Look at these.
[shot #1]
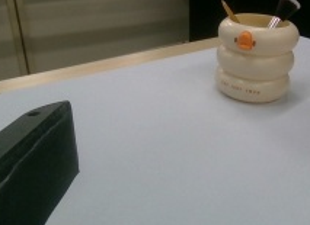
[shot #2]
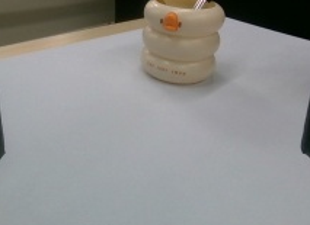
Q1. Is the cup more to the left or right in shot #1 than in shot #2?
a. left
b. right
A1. b

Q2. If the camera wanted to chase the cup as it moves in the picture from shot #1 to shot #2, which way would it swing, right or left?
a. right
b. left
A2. b

